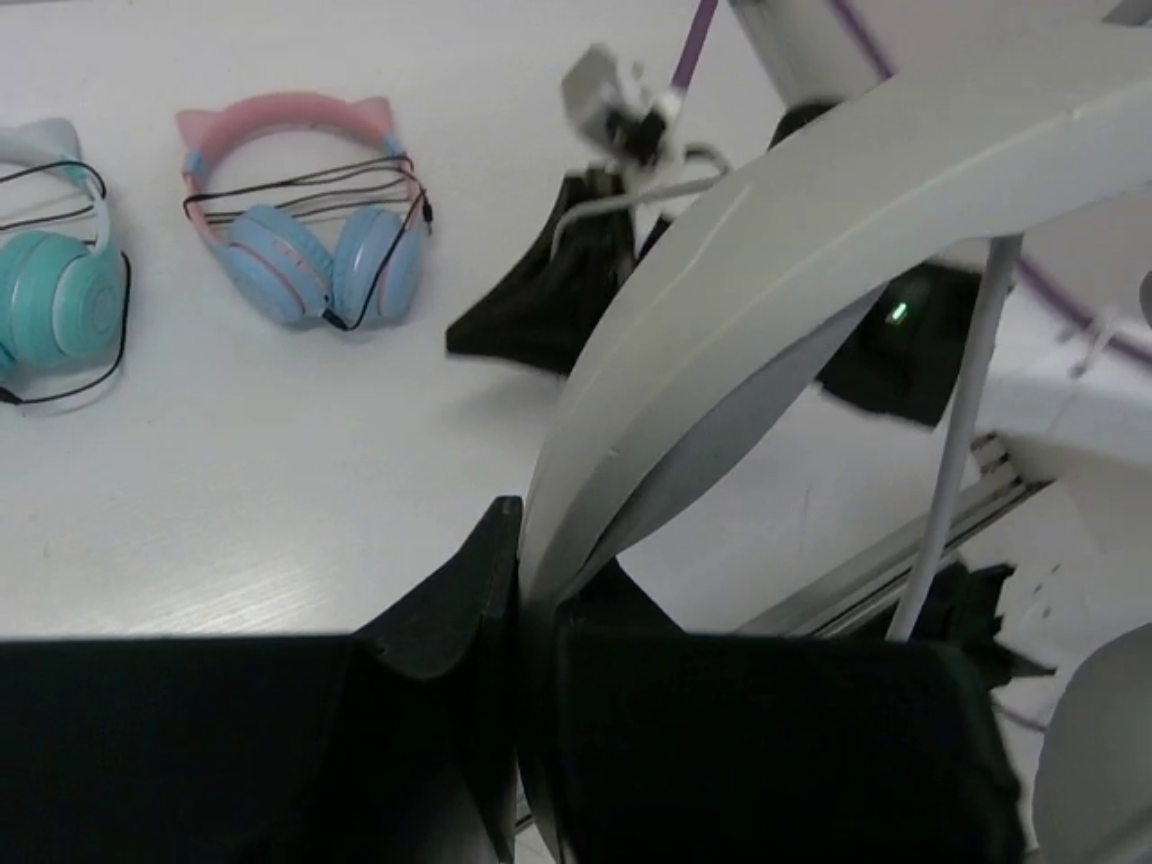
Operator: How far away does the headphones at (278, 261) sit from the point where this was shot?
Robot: 49.2 cm
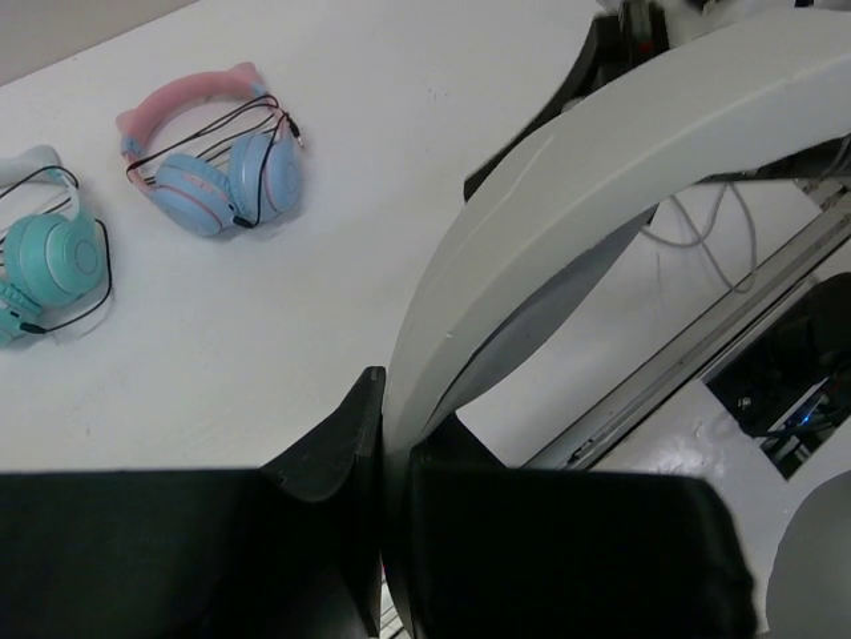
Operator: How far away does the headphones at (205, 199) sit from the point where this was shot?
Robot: 50.0 cm
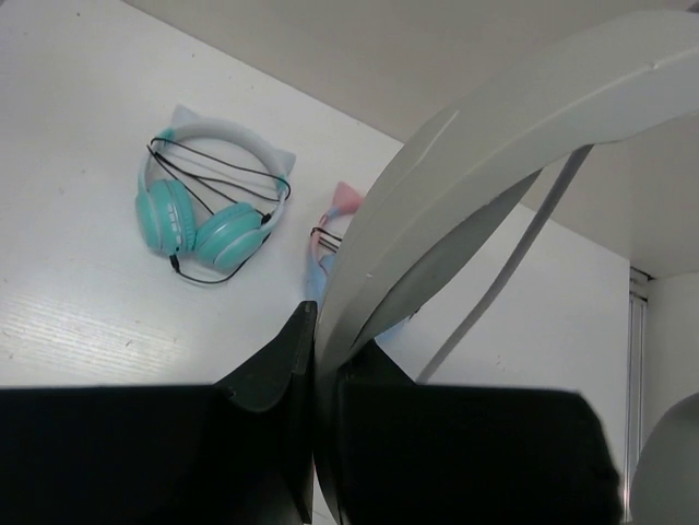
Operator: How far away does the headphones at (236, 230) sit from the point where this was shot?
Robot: 49.0 cm
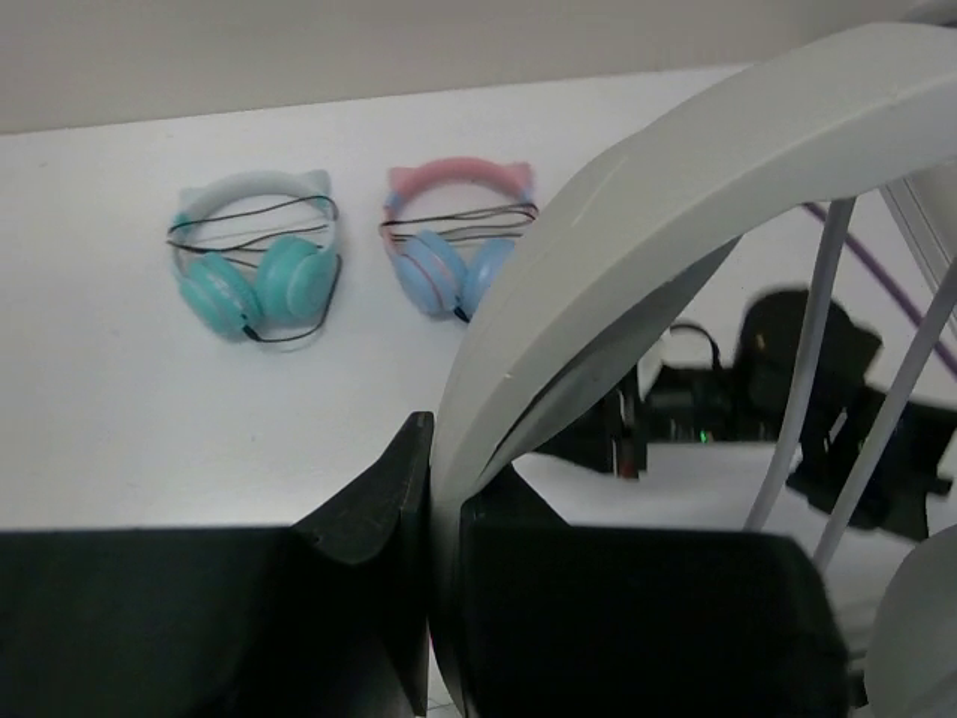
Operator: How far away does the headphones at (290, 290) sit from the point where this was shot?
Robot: 58.0 cm
